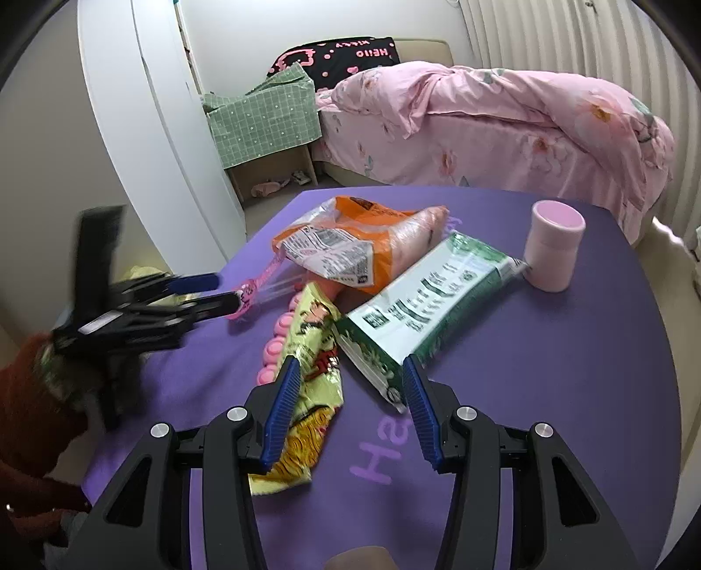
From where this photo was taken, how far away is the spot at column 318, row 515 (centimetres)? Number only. 12
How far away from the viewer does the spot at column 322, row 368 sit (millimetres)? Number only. 184
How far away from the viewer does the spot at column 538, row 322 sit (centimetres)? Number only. 18
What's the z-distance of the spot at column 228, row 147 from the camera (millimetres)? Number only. 1408
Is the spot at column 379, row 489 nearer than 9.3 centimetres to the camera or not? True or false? false
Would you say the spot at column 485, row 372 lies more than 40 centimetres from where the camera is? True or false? false
